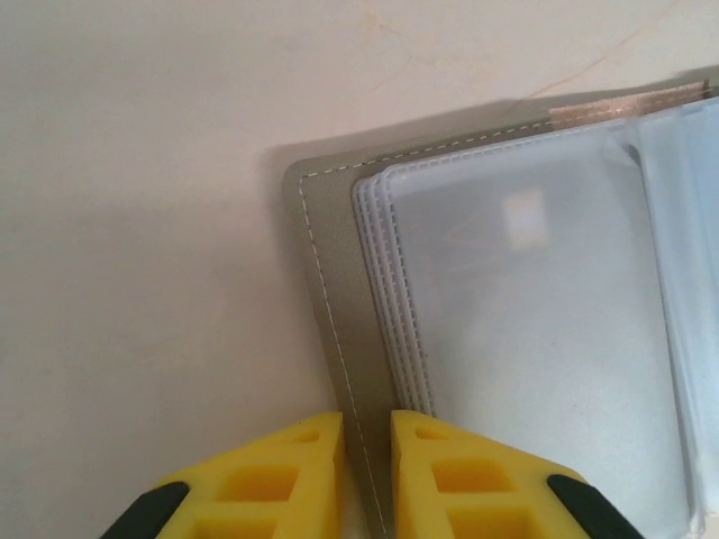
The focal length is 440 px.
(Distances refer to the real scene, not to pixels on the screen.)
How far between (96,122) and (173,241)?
0.027 metres

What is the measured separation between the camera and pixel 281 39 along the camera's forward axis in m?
0.091

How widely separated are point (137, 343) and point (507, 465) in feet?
0.235

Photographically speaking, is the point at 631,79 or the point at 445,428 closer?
the point at 445,428

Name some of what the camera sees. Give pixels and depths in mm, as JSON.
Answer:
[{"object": "card holder", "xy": [331, 247], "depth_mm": 92}]

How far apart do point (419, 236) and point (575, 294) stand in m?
0.041

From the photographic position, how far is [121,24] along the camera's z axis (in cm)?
8.6

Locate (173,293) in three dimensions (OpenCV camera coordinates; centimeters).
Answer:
(-3.7, 0.5, 8.8)

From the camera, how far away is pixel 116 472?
0.287ft

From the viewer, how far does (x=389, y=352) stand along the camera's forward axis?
0.308ft

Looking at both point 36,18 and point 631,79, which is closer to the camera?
point 36,18

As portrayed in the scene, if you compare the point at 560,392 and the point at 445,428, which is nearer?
the point at 445,428

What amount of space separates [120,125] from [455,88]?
0.070 metres

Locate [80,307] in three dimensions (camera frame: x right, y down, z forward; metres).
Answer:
(-0.055, 0.007, 0.086)

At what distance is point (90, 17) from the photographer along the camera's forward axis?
8.5 cm

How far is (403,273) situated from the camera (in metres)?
0.093

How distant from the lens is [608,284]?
0.338 ft

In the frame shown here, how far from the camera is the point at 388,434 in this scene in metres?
0.095
